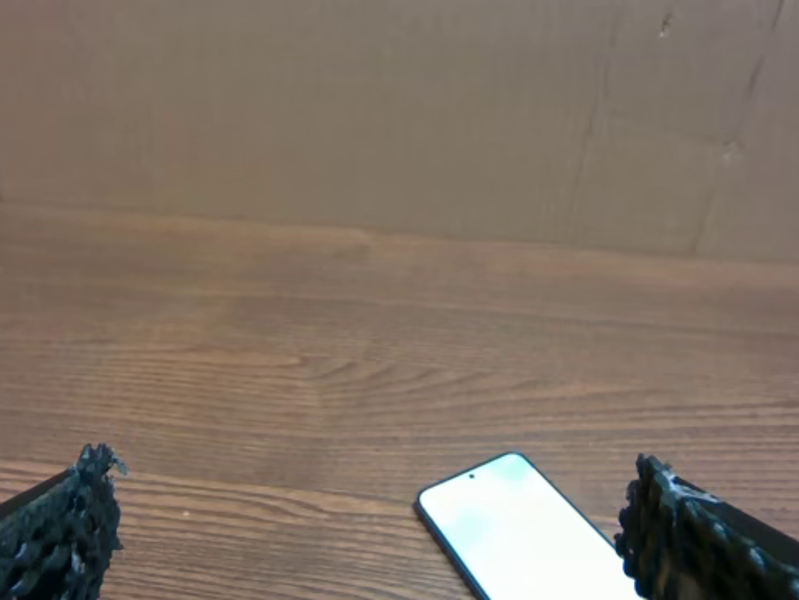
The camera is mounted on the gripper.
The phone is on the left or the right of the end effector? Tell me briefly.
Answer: My answer: right.
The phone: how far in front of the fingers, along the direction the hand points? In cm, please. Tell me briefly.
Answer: 11.5 centimetres in the pointing direction.
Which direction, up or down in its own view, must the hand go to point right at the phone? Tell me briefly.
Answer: Down in the wrist-cam view.
